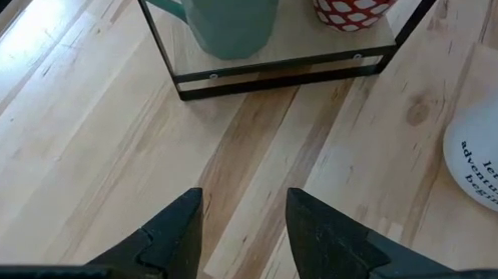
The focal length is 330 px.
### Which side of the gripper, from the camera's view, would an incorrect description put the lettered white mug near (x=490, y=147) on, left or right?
Left.

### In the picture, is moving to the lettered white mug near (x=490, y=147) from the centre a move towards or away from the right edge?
Towards.

